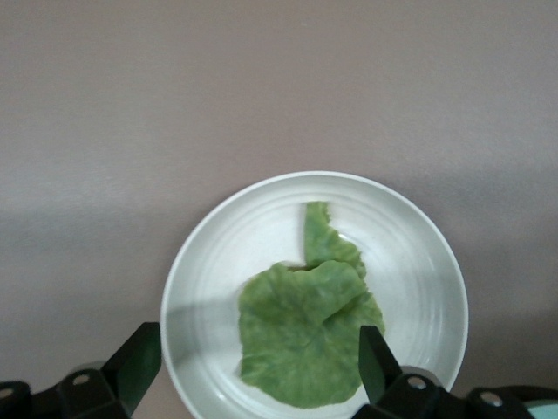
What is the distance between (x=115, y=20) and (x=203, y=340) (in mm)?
225

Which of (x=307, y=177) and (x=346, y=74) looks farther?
(x=346, y=74)

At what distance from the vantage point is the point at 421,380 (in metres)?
0.104

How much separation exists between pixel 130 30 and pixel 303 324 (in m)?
0.230

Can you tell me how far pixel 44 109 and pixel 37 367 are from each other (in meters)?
0.182

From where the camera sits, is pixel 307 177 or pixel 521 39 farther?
pixel 521 39

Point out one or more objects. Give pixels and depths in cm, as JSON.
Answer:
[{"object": "beige plate", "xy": [218, 254], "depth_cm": 22.2}, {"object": "lettuce", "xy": [304, 332], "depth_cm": 22.6}]

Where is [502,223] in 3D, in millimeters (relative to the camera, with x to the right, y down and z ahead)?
(159, 7, 241)

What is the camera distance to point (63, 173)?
0.232 meters

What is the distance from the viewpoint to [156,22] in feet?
0.748

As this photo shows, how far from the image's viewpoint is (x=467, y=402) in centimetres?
9.9

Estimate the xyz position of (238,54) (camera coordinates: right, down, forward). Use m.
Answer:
(-0.030, -0.108, 0.230)

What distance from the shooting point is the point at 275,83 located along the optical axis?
232mm

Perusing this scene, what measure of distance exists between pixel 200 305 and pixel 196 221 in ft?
0.187

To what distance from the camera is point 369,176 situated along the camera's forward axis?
0.777 feet

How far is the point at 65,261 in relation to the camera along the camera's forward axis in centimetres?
23.6

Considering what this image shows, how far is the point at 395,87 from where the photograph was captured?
9.20 inches
